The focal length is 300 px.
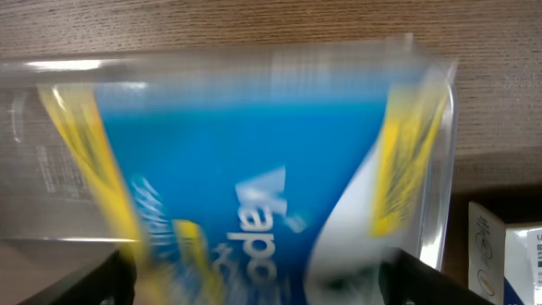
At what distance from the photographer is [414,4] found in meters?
0.16

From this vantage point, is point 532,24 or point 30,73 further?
point 30,73

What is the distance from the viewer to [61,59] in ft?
0.60

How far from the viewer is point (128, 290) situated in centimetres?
8.8

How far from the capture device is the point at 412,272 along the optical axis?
7.6 centimetres

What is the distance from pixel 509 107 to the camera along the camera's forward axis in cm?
17.6

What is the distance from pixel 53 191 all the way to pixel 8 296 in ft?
0.36

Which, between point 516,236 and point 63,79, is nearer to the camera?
point 516,236

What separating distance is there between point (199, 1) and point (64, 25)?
0.09 metres

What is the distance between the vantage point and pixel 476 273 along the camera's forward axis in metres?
0.19

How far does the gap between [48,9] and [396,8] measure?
0.670 feet

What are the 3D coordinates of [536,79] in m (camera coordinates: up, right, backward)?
(0.041, 0.150, -0.170)

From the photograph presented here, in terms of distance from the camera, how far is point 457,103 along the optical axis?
0.579 feet

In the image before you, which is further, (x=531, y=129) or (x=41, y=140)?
(x=41, y=140)

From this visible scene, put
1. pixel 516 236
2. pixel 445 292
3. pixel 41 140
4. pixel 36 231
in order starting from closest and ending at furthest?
pixel 445 292 < pixel 516 236 < pixel 41 140 < pixel 36 231

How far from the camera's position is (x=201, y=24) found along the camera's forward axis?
0.566 ft

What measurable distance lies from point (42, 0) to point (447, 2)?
0.766 ft

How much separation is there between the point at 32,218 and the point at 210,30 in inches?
7.51

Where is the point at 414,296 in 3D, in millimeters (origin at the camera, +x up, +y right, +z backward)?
(-36, 36, -76)

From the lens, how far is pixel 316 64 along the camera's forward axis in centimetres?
17.5

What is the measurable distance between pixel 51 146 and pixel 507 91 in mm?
289

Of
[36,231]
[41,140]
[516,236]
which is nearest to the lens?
[516,236]

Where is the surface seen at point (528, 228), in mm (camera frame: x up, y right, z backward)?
(-39, 133, -157)
